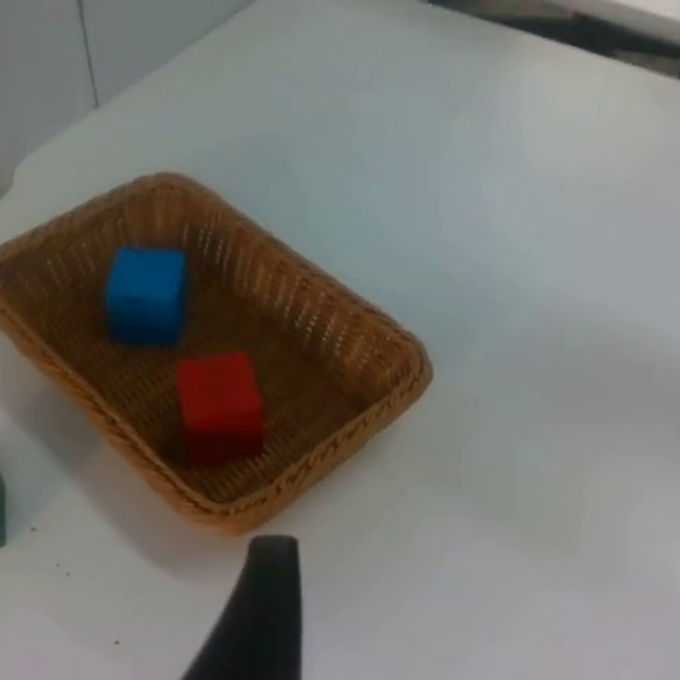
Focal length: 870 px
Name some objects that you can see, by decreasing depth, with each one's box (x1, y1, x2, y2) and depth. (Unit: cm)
1. blue cube: [105, 246, 186, 347]; 60.1 cm
2. red cube: [177, 351, 262, 465]; 53.7 cm

